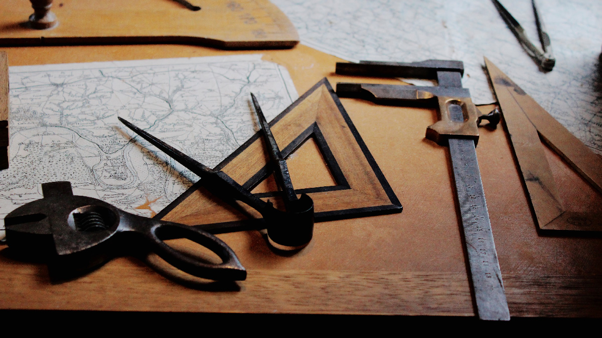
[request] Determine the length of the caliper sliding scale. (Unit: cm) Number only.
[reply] 27.0
